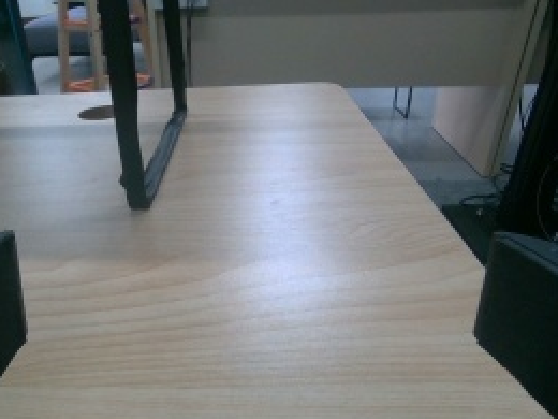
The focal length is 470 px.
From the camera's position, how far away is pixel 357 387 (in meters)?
0.192

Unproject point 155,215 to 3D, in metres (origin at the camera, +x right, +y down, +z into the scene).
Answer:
(-0.082, 0.004, 0.302)

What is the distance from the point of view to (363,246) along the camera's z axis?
0.282 meters

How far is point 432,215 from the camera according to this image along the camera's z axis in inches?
12.37

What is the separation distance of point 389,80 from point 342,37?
213mm

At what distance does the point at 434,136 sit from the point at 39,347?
2.157 metres

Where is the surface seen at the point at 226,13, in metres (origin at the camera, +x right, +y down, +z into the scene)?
(-0.167, -0.610, 1.459)

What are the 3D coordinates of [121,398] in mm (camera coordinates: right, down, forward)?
(-63, 76, 179)

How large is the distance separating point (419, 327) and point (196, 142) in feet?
0.868

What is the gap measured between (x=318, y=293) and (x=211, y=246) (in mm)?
71

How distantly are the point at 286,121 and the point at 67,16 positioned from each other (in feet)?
5.299

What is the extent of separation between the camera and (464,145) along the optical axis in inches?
75.84

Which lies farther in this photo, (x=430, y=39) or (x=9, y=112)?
(x=430, y=39)

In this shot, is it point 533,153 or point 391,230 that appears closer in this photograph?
point 391,230

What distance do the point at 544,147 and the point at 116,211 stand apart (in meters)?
1.315

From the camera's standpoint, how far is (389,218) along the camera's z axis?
0.310 metres

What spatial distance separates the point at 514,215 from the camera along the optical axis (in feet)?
4.812

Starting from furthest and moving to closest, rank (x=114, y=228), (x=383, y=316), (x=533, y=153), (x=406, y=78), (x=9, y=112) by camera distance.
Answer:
(x=406, y=78), (x=533, y=153), (x=9, y=112), (x=114, y=228), (x=383, y=316)

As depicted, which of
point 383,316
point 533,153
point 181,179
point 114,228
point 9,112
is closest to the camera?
point 383,316

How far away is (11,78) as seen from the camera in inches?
69.32

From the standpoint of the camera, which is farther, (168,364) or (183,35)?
(183,35)

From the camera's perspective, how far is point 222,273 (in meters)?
0.251

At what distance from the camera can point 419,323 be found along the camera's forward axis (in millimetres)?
228
